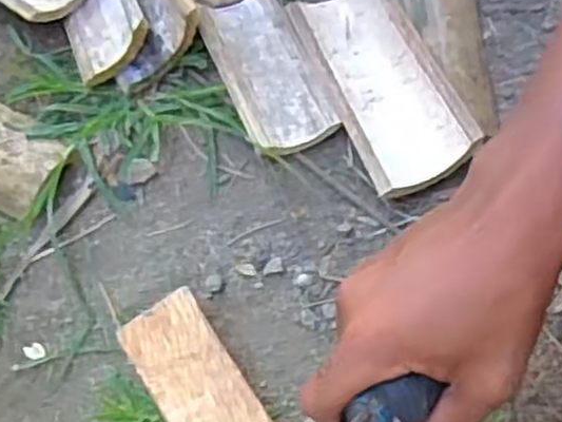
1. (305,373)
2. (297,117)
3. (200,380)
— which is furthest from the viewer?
(297,117)

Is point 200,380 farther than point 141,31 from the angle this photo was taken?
No

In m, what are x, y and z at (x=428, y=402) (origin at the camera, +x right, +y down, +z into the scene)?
(0.062, 0.081, 0.330)

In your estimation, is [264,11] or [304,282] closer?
[304,282]

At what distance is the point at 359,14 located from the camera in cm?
58.5

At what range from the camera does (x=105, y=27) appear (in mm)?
563

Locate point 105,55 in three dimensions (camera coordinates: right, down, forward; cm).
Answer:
(-12.4, -11.0, 55.4)

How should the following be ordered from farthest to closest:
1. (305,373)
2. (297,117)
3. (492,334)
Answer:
(297,117) > (305,373) > (492,334)

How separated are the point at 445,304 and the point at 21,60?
40.2 cm

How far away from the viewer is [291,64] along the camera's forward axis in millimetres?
564

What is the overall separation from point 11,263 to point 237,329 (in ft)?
0.527

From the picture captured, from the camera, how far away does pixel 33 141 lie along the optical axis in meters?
0.542

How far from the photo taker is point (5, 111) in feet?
1.840

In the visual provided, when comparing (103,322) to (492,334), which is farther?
(103,322)

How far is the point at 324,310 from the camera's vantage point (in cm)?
51.0

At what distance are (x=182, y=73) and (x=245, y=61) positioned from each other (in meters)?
0.046

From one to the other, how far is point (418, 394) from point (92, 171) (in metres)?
0.305

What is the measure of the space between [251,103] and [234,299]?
0.135 metres

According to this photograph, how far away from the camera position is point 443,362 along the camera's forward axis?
31.9cm

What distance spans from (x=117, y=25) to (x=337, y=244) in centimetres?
21.6

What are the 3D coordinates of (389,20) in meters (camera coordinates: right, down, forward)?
(0.079, -0.138, 0.569)

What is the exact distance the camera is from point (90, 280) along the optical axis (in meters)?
0.524

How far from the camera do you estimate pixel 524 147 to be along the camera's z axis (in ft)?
1.076
